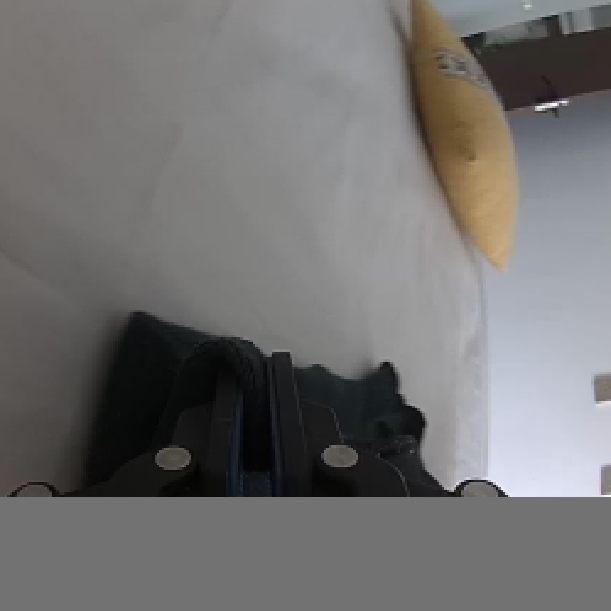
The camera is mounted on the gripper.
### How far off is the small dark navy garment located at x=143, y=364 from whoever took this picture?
0.14 metres

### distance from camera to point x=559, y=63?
2.10 metres

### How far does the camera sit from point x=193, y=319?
0.18 metres

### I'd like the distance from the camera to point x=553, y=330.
1.75 metres

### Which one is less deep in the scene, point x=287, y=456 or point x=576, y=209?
point x=287, y=456

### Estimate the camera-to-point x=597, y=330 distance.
1.66 metres

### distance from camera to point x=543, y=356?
1.73 metres

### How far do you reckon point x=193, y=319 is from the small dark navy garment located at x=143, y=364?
0.04 metres

